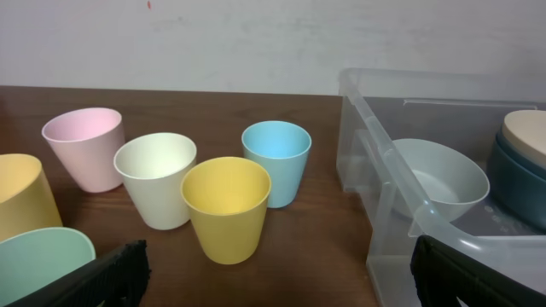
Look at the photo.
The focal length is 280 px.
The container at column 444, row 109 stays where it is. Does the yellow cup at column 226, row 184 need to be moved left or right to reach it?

right

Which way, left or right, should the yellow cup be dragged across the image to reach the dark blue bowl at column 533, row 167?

right

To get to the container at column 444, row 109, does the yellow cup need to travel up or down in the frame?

up

